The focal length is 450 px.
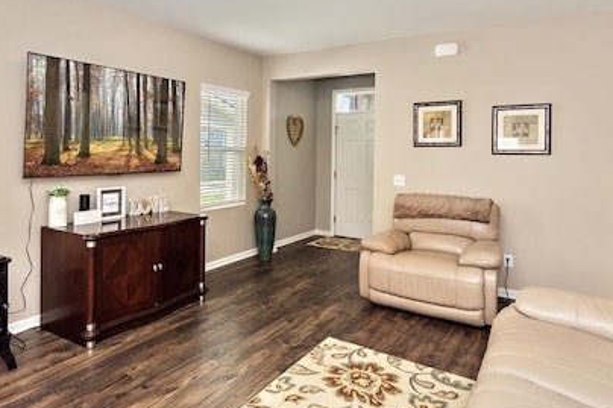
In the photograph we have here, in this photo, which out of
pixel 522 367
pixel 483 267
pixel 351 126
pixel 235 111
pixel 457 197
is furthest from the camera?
pixel 351 126

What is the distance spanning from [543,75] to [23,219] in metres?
4.67

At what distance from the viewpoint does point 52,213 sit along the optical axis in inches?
130

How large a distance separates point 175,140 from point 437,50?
9.37 feet

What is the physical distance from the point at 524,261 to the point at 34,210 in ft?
14.5

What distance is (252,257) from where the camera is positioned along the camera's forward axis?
583cm

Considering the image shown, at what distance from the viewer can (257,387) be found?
9.05 ft

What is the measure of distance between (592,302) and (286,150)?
14.1 ft

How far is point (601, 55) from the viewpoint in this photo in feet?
13.7

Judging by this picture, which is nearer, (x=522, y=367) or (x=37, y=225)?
(x=522, y=367)

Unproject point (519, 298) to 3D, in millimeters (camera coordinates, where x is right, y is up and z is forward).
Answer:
(1201, -521, 2847)

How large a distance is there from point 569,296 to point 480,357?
0.81 metres

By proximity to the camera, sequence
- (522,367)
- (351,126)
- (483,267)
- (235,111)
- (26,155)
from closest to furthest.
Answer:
(522,367) → (26,155) → (483,267) → (235,111) → (351,126)

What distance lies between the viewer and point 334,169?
725 cm

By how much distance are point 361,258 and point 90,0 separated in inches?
128

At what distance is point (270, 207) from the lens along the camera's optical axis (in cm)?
605

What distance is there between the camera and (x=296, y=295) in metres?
4.46

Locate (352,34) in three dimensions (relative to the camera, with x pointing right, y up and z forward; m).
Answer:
(0.48, 1.82, 4.75)

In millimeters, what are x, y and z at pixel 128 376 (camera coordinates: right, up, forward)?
(-1099, -1047, 2752)

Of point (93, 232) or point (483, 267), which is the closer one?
point (93, 232)

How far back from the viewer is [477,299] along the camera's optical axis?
12.3ft

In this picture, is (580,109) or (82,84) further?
(580,109)

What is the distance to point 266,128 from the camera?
590 cm
